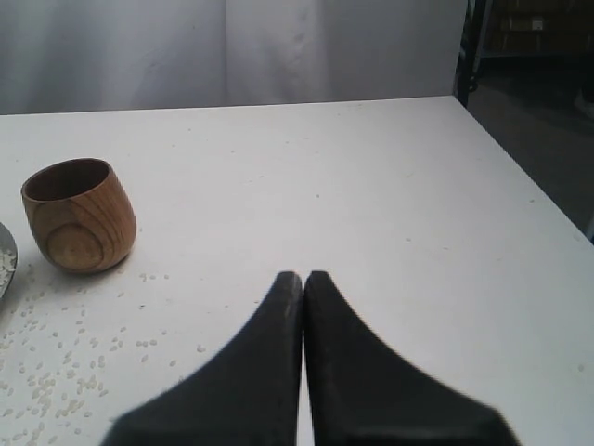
Which one is closer to the lens, the wooden cup at pixel (80, 216) or the spot at (24, 109), in this image? -> The wooden cup at pixel (80, 216)
Is the distance from the camera to the spot at (272, 343) greater than the distance to the spot at (259, 269)? Return a boolean. -> False
Compute the norm of the vector from the spot at (412, 322) to the wooden cup at pixel (80, 216). (in centimetres) -> 26.3 cm
How far back from the lens is the spot at (519, 211) (centimetres)? -> 47.6 cm
Checking: how far is the spot at (340, 355) from my camera right now (centimetres)? -> 7.4 cm
Give me the range from the camera to the spot at (339, 379). (in centimetres) -> 6.5 cm
I want to know how far the spot at (412, 322) is from the camera. (in centimetres) -> 35.1 cm
